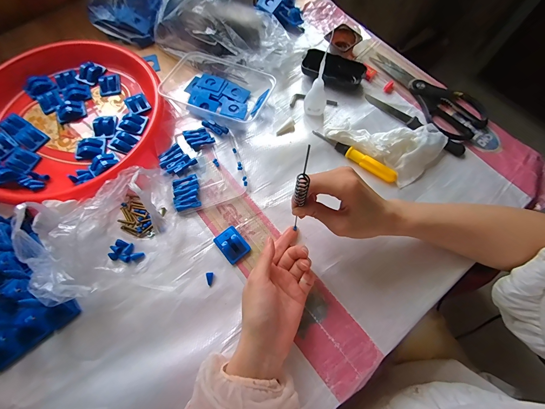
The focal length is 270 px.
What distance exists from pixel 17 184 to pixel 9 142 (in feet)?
0.284

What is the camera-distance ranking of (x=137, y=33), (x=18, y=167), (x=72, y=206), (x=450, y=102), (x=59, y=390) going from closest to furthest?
(x=59, y=390)
(x=72, y=206)
(x=18, y=167)
(x=450, y=102)
(x=137, y=33)

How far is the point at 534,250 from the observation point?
31.6cm

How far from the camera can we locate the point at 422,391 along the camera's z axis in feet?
1.187

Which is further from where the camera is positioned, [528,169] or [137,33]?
[137,33]

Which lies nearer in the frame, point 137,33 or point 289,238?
point 289,238

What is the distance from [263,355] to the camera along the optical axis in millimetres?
266

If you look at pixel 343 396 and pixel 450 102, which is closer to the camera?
pixel 343 396

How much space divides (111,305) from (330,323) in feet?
0.911

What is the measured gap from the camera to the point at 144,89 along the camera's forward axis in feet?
1.501

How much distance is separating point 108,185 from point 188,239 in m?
0.125

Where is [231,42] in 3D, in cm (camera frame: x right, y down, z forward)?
(-6.8, -27.1, 44.7)

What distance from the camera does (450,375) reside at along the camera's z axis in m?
0.412

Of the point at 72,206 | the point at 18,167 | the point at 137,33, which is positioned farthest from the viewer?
the point at 137,33

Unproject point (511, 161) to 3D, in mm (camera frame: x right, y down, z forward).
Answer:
(383, -68, 428)

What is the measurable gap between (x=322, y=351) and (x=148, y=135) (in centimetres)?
39.5

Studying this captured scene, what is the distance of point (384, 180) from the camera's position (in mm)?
402

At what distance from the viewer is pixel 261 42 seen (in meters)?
0.484

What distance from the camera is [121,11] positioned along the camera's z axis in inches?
19.13

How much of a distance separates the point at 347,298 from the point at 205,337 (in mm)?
183

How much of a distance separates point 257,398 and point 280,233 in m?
0.192

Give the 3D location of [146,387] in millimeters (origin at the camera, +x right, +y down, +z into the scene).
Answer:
(-143, 208, 303)

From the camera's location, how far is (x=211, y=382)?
247mm
